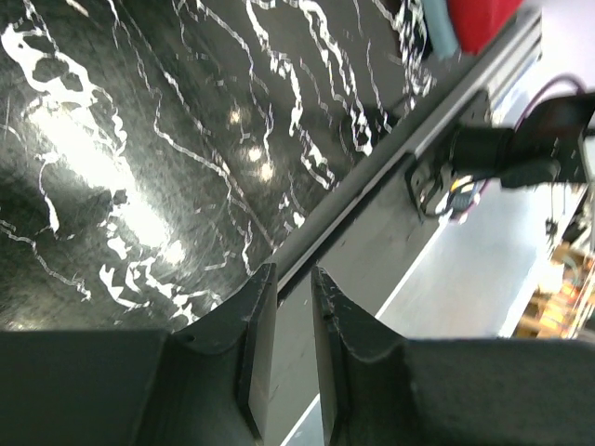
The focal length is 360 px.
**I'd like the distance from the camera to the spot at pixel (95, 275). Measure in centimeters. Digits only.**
21.1

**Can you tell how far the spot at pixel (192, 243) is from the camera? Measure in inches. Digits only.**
9.8

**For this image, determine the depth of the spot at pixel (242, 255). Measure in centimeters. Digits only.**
27.8

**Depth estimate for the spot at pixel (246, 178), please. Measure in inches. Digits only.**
10.5

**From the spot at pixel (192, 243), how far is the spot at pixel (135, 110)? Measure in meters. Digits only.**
0.092

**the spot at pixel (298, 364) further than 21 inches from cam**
no

